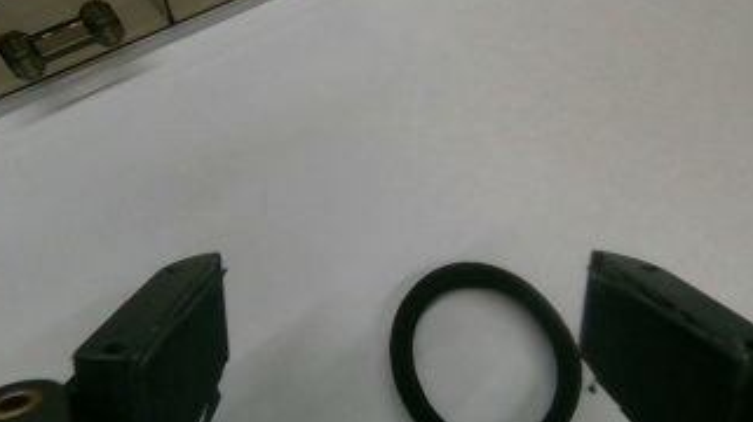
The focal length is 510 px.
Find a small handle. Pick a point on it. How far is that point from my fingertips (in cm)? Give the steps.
Where the fingertips would meet: pixel (395, 287), depth ≈ 11.4 cm
Small handle: pixel (24, 50), depth ≈ 14.6 cm
Ahead = object depth - fingertip depth = 14.6 - 11.4 = 3.2 cm
Right of the fingertips ≈ -10.4 cm
Down from the fingertips ≈ -6.6 cm
Straight-line distance = √(ahead² + right² + down²) = √(3.2² + (-10.4)² + (-6.6)²) = 12.7 cm
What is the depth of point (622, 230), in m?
0.148
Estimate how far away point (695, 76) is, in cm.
18.0
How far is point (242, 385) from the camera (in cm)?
12.3
